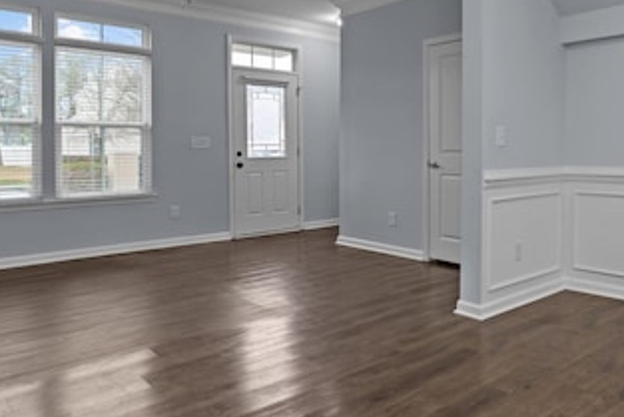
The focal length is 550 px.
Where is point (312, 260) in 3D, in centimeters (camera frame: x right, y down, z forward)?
(5, 50, 566)

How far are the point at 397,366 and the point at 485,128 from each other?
163 centimetres

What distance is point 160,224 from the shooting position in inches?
264

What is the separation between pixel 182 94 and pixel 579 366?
5349 mm

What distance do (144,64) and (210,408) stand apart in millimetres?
4805

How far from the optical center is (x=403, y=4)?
5496mm

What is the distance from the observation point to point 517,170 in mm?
3680

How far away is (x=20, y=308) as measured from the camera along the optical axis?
443cm

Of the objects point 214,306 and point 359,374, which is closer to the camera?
point 359,374

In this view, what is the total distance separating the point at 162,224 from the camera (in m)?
6.72

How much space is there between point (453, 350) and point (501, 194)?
1.17m

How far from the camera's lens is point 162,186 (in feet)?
21.9

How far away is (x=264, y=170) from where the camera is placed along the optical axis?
732cm

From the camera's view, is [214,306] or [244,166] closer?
[214,306]

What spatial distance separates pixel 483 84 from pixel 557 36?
1.00 m

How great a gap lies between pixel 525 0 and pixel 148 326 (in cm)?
338

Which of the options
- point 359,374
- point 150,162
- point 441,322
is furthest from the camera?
point 150,162

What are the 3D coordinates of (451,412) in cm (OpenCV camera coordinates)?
(61, 87, 235)

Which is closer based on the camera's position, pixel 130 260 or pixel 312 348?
pixel 312 348

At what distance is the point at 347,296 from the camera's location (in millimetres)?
4241

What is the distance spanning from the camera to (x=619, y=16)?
348 centimetres

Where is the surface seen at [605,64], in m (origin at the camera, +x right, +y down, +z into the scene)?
(2.20, -1.07, 3.68)

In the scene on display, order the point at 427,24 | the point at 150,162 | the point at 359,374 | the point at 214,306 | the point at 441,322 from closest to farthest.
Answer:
1. the point at 359,374
2. the point at 441,322
3. the point at 214,306
4. the point at 427,24
5. the point at 150,162
